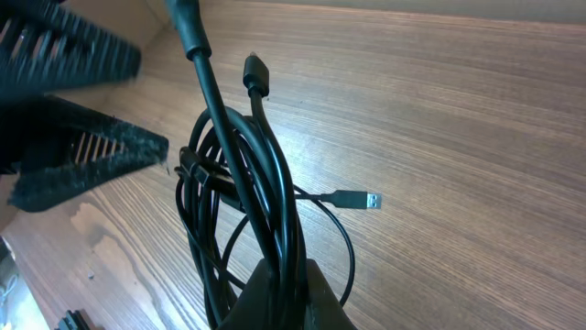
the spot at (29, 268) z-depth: 62.1 cm
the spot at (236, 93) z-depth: 60.2 cm
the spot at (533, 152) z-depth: 35.0 cm
